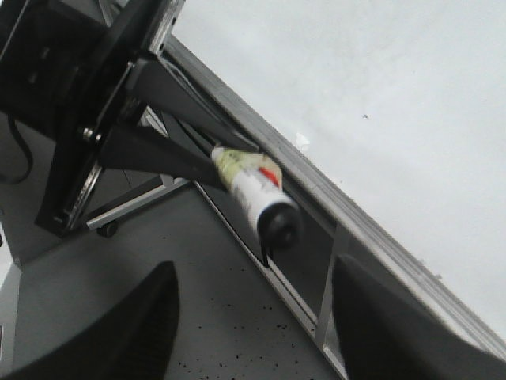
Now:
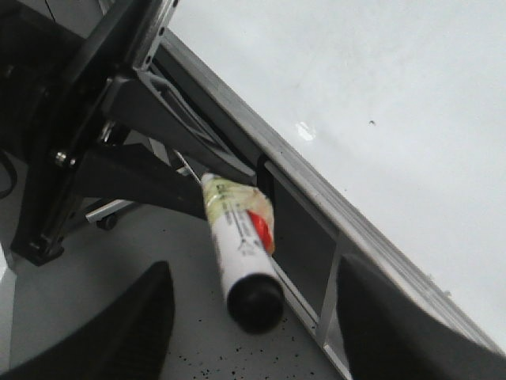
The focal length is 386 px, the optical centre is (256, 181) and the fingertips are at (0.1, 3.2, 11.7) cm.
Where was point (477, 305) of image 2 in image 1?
[467, 286]
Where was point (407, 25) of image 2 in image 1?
[397, 24]
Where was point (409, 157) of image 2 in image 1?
[401, 148]
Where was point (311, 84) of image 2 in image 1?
[307, 82]
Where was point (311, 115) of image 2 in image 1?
[308, 112]
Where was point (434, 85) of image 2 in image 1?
[424, 80]
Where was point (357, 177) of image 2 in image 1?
[352, 169]
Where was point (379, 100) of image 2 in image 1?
[372, 95]
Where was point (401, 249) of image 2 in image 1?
[394, 236]
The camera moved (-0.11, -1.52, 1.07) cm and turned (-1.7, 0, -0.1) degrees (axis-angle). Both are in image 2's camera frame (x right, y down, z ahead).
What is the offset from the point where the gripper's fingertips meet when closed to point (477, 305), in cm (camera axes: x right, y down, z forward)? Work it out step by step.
Same point in image 1: (467, 286)
Lens distortion: small
Without the rotation = (467, 286) rotated by (1.7, 0, 0.1) degrees = (465, 274)
Parallax in y = 274 − 305 = -31 px
Pixels from centre = 274 − 181 = 93 px
Depth = (focal length × move down − pixels from centre × move ahead) / parallax = (386 × (-1.52) − 93 × 1.07) / (-31) = (-586.72 − 99.51) / (-31) = -686.23 / (-31) = 22.1 cm
Right of the camera ≈ 12.5 cm
Down from the camera ≈ 7.0 cm
From the fingertips = (right, down, depth) − fingertips = (12.5, 7.0, 22.1) − (0.1, 3.2, 11.7) = (12.4, 3.8, 10.4) cm
Between the fingers? no
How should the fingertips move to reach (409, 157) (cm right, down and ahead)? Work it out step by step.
Same point in image 1: (401, 148)
Lens distortion: small
Without the rotation = (401, 148) rotated by (1.7, 0, 0.1) degrees = (401, 137)
Parallax in y = 137 − 157 = -20 px
Pixels from centre = 137 − 181 = -44 px
Depth = (focal length × move down − pixels from centre × move ahead) / parallax = (386 × (-1.52) − (-44) × 1.07) / (-20) = (-586.72 − (-47.08)) / (-20) = -539.64 / (-20) = 27.0 cm
Right of the camera = (x − centre x) × depth / focal length = (409 − 256) × 27.0 / 386 = 10.7 cm
Down from the camera = (y − centre y) × depth / focal length = (157 − 181) × 27.0 / 386 = -1.7 cm
From the fingertips = (right, down, depth) − fingertips = (10.7, -1.7, 27.0) − (0.1, 3.2, 11.7) = (10.6, -4.9, 15.3) cm
Between the fingers? no
